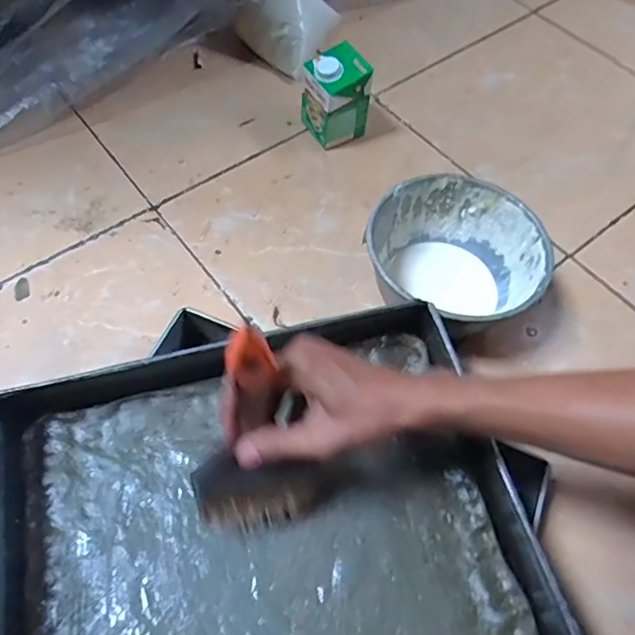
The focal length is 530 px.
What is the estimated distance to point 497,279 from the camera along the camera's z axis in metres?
0.662

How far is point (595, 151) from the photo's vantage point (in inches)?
32.06

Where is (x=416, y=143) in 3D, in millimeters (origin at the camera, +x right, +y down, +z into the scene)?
(151, -265, 810)

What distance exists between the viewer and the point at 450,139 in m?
0.825

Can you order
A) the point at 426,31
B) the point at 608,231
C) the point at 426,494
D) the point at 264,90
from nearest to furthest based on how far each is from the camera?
the point at 426,494, the point at 608,231, the point at 264,90, the point at 426,31

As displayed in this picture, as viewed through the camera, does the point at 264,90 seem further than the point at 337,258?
Yes

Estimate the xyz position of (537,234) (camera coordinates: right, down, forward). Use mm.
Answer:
(245, -92, 591)

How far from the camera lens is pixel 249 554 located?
453mm

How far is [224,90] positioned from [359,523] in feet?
2.303

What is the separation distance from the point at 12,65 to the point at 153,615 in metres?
0.771

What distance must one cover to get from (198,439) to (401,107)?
632 mm

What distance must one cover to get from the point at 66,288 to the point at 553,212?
2.171 ft

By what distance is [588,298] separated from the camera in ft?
2.222

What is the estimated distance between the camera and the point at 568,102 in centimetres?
85.8

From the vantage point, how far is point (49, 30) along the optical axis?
839 millimetres

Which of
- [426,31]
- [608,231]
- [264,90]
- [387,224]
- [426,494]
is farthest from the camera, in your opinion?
[426,31]

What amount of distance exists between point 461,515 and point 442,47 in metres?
0.876

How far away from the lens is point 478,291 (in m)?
0.668

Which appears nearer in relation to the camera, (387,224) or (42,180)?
(387,224)

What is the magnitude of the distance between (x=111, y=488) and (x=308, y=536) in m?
0.181

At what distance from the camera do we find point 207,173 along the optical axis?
77.4 cm

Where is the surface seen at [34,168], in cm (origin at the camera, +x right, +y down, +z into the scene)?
(-40.3, -21.2, 75.7)

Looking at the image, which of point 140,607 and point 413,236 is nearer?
point 140,607
